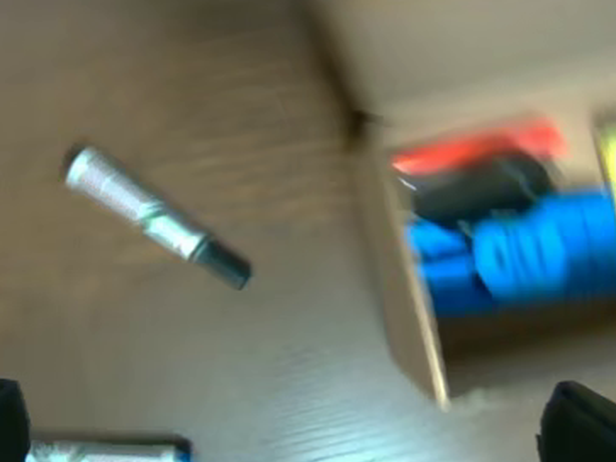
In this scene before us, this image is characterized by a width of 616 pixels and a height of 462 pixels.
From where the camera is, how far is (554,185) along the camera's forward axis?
355 millimetres

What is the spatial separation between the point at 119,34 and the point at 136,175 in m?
0.10

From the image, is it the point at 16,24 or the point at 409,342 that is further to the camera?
the point at 16,24

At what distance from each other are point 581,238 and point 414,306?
0.496 feet

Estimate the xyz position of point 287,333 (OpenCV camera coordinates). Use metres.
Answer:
(-0.014, 0.065, 0.350)

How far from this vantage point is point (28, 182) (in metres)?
0.34

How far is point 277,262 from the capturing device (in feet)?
1.16

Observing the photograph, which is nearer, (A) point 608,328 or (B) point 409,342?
(B) point 409,342

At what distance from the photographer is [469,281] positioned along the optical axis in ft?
1.08

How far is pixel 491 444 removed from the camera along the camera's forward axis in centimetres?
35.4

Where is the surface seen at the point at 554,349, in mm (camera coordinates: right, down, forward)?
(139, 67, 320)

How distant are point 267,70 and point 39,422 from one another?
0.27 meters

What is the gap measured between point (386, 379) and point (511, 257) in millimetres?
107

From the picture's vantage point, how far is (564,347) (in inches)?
12.65

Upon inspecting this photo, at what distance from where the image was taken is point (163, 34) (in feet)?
1.17

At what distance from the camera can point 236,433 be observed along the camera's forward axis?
1.131 ft

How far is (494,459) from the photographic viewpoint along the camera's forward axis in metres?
0.35

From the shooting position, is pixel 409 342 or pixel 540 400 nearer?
pixel 409 342

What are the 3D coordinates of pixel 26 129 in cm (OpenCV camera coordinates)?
(-18.4, -6.6, 34.7)

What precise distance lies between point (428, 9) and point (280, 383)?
0.24m

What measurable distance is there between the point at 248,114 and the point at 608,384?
28.7 cm
